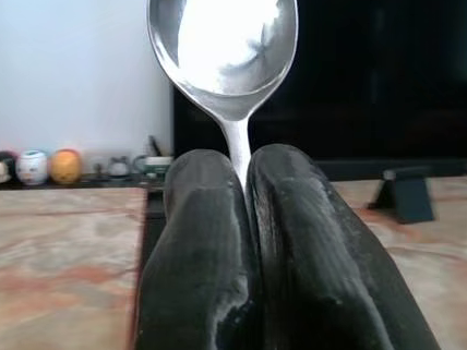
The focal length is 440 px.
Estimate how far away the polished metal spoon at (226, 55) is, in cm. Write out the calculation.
True size ≈ 3.8 cm
Endpoints: (156, 55), (294, 55)
Size in pixels = 294 - 156 = 138 px
Distance from the camera = focal length * true size / size in pixels = 440 * 3.8 / 138 = 12.1 cm
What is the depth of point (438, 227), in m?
0.65
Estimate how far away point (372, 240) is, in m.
0.07
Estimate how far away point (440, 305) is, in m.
0.45
